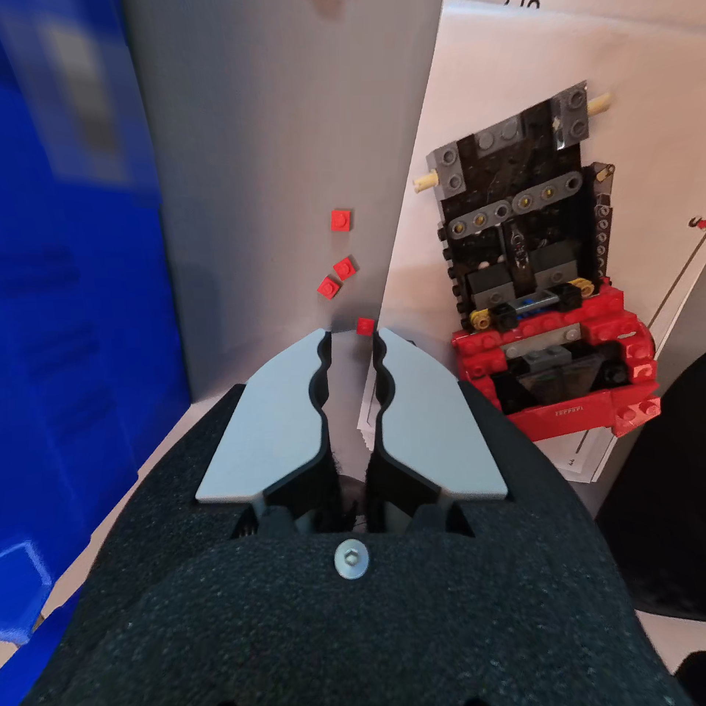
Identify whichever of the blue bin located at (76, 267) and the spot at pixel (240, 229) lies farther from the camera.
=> the spot at pixel (240, 229)
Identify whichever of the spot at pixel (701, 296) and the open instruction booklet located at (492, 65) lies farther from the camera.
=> the spot at pixel (701, 296)
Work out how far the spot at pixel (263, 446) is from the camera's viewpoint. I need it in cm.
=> 7.4 centimeters
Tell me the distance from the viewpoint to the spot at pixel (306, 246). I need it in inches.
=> 5.4 inches
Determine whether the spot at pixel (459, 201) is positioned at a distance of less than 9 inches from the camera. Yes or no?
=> yes
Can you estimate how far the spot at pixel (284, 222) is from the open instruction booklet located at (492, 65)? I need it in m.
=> 0.095 meters
